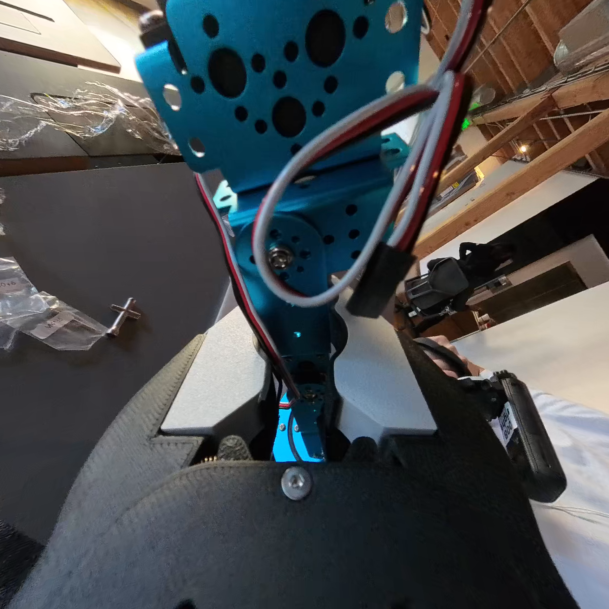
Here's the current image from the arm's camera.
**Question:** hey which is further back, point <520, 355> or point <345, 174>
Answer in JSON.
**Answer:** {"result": "point <520, 355>"}

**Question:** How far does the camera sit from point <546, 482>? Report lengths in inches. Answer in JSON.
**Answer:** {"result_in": 8.4}

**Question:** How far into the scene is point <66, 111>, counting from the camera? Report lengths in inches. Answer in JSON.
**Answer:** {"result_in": 13.1}

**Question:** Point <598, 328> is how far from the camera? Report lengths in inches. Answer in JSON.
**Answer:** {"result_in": 90.1}

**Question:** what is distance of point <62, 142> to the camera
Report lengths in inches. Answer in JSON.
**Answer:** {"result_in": 12.2}

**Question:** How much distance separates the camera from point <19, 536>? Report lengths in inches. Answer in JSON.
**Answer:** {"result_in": 6.5}

